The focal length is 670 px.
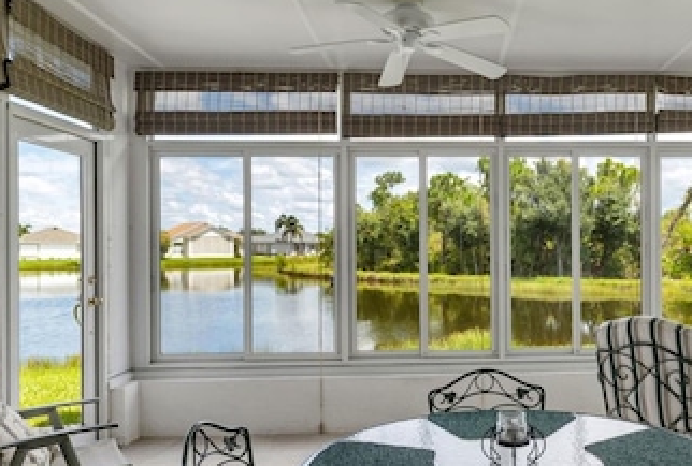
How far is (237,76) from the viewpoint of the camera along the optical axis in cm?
522

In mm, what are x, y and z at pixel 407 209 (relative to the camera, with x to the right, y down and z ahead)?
(486, -178, 5172)

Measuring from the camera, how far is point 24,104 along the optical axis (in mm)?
4159

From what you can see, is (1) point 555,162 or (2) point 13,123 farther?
(1) point 555,162

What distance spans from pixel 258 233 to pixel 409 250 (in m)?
1.14

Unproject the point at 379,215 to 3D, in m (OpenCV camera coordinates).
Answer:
(0.27, -0.13, 5.19)

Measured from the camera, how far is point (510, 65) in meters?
4.86

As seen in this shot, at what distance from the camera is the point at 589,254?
496cm

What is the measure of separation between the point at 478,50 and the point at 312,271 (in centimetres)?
204

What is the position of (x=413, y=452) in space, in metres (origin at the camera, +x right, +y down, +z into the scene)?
(0.21, 0.65, 1.98)

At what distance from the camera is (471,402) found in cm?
472

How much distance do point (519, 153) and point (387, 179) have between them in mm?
1020

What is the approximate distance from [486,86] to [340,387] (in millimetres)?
2463

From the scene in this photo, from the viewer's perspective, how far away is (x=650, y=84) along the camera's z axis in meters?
4.81

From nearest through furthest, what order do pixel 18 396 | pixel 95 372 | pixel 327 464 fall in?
pixel 327 464
pixel 18 396
pixel 95 372

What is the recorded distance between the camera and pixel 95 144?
5001mm

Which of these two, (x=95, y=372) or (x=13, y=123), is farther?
(x=95, y=372)

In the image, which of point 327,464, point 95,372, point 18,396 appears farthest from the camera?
point 95,372

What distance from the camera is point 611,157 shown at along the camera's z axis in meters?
4.95

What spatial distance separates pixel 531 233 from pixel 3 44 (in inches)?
136

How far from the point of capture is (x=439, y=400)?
4705 mm

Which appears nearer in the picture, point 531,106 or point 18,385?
point 18,385

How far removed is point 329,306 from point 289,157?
1.16 metres
